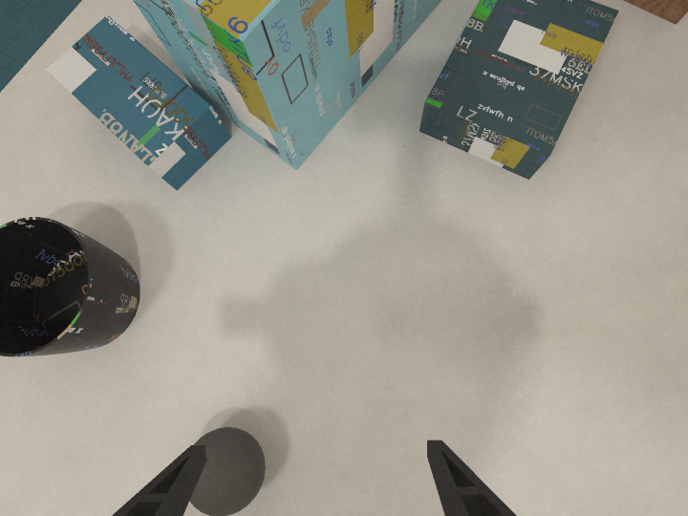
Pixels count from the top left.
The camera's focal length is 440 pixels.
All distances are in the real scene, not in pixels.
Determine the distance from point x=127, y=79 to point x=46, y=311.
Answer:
0.153 m.
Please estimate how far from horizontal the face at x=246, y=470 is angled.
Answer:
49°.
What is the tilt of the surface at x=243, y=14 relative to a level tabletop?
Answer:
0°.
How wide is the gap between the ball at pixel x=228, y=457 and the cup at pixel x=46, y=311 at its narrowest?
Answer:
0.082 m.
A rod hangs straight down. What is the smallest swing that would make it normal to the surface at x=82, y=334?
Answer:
87°.
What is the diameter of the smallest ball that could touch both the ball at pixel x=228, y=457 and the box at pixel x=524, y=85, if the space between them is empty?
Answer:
0.212 m.
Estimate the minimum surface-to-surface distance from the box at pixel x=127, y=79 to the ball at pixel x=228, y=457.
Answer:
0.153 m.
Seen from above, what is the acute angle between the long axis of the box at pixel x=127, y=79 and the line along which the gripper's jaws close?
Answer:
44°.
